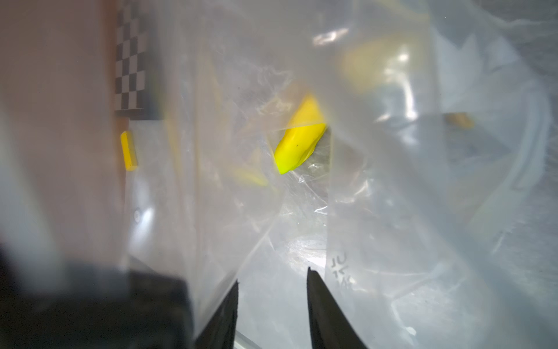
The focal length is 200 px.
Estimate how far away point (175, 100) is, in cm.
41.1
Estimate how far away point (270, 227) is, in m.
0.294
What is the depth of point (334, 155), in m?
0.245
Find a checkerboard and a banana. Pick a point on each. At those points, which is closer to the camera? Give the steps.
Checkerboard: pixel (130, 98), depth ≈ 43.3 cm
Banana: pixel (297, 144), depth ≈ 21.3 cm
Compare the depths: 21.3 < 43.3
Answer: banana
